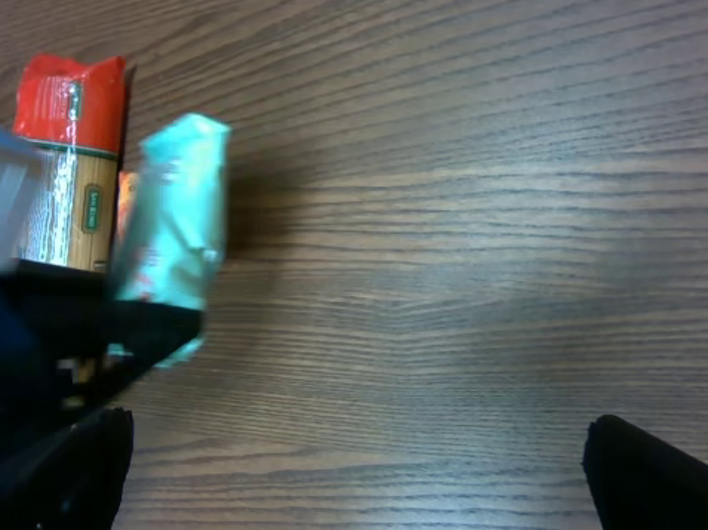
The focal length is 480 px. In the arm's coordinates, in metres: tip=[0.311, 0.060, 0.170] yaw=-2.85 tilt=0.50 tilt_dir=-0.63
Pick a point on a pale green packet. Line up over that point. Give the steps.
Pale green packet: at (171, 250)
Going straight down, the gripper lands at: (463, 314)
Offset right in the picture: about -0.119 m
Offset up in the picture: about 0.035 m
Picture right, in the arm's axes = (cos(yaw), sin(yaw)) = (cos(-2.85), sin(-2.85)) = (-0.958, -0.287)
Picture up, in the arm's axes = (-sin(yaw), cos(yaw)) = (0.287, -0.958)
Move = offset right * picture right + offset up * picture up = -0.119 * (-0.958, -0.287) + 0.035 * (0.287, -0.958) = (0.124, 0.001) m
New position = tip + move = (0.311, 0.060) + (0.124, 0.001) = (0.435, 0.061) m
Distance to move = sqrt(0.124^2 + 0.001^2) = 0.124 m
Lined up before moving (within 0.02 m)? 0.124 >= 0.02, so no
